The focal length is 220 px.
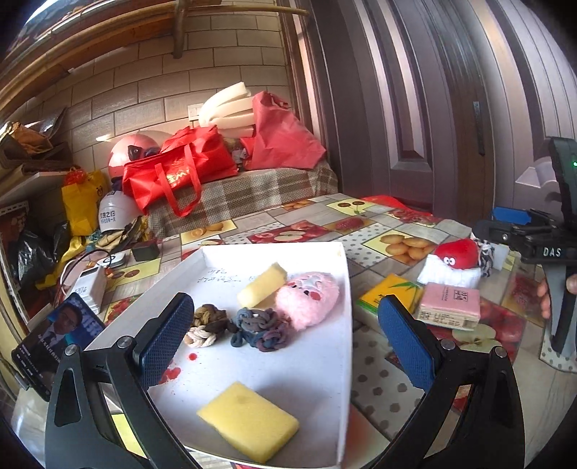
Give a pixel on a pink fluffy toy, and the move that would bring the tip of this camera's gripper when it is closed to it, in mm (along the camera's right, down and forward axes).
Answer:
(310, 299), offset (25, 28, 81)

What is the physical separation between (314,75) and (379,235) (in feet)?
2.66

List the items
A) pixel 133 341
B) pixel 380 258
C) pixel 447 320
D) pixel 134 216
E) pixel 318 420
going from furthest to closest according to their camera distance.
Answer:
pixel 134 216
pixel 380 258
pixel 447 320
pixel 318 420
pixel 133 341

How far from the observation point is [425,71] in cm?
49.1

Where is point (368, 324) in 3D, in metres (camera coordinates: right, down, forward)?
(0.087, 0.092, 0.210)

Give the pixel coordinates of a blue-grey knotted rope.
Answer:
[260,327]

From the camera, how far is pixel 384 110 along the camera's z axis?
749 mm

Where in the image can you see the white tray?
[344, 274]

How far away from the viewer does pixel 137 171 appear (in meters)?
0.62

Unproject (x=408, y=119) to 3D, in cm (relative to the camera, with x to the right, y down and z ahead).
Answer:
(46.4, -44.3, 66.5)

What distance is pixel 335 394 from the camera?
0.465 feet

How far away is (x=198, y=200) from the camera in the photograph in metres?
0.66

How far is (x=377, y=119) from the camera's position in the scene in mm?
802

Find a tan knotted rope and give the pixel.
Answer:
(205, 322)

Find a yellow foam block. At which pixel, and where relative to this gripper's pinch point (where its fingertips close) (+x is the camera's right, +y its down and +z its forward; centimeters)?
[263,287], offset (-2.3, 1.9, 9.9)

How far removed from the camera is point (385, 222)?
475 millimetres

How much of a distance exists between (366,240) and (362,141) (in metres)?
0.66

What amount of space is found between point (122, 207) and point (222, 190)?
1.347 feet

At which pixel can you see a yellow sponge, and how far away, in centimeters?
[249, 420], 10.4 centimeters

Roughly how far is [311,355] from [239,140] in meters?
0.89

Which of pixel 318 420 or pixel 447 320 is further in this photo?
pixel 447 320

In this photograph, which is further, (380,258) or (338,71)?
(338,71)

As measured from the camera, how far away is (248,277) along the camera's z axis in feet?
1.12
